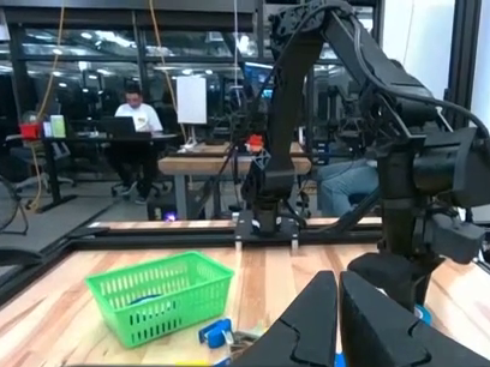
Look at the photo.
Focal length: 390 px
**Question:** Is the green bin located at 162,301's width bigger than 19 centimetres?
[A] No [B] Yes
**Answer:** A

